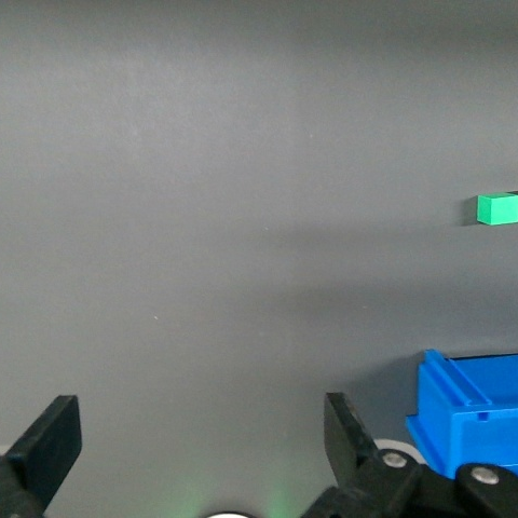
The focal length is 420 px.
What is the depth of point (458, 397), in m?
0.517
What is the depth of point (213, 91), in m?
0.533
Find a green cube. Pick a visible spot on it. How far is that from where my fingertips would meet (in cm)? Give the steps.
Where the fingertips would meet: at (203, 421), depth ≈ 16.4 cm
Green cube: at (499, 207), depth ≈ 53.0 cm
Ahead = object depth − fingertip depth = 53.0 − 16.4 = 36.6 cm
Right of the fingertips ≈ 35.4 cm
Down from the fingertips ≈ -13.4 cm
Total distance = √(ahead² + right² + down²) = √(36.6² + 35.4² + (-13.4)²) = 52.7 cm
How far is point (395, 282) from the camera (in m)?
0.599
